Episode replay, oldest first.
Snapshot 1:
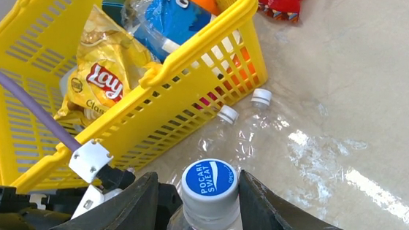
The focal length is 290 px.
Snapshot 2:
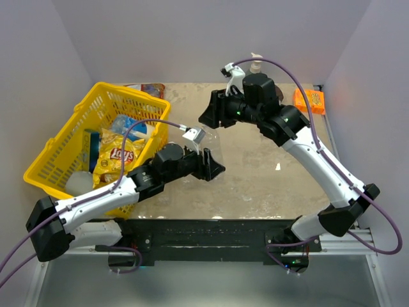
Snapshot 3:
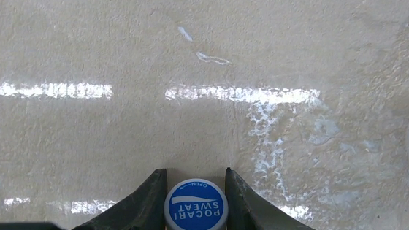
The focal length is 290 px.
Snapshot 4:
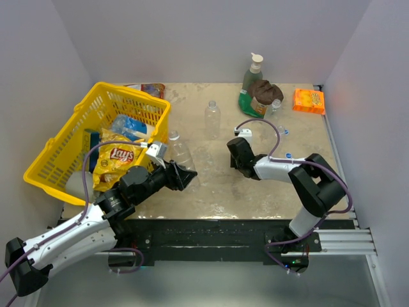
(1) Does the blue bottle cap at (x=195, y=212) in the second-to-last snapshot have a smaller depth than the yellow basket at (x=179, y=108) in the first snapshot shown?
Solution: yes
